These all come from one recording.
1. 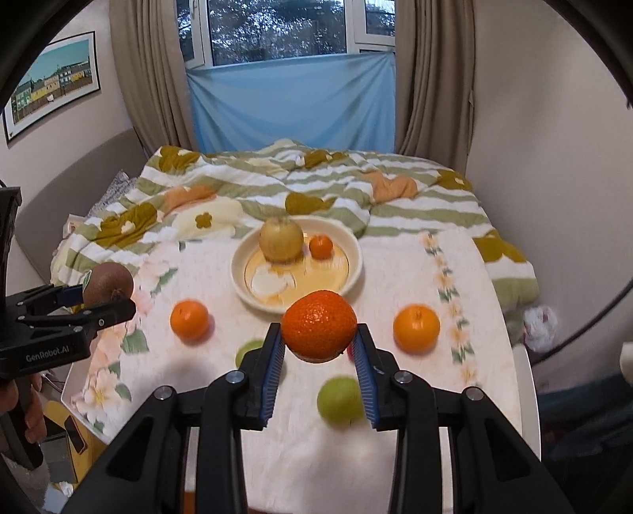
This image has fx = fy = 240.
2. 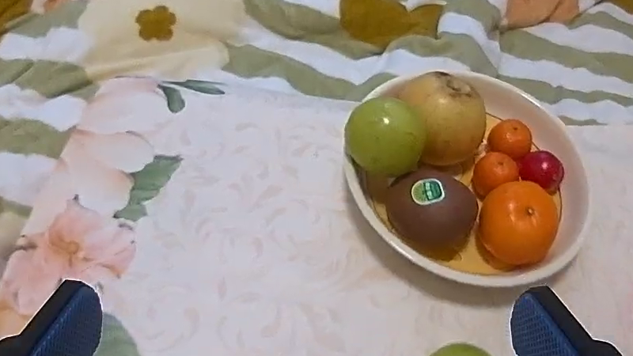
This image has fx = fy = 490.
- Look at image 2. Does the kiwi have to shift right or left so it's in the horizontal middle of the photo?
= left
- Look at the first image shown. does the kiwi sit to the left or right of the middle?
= left
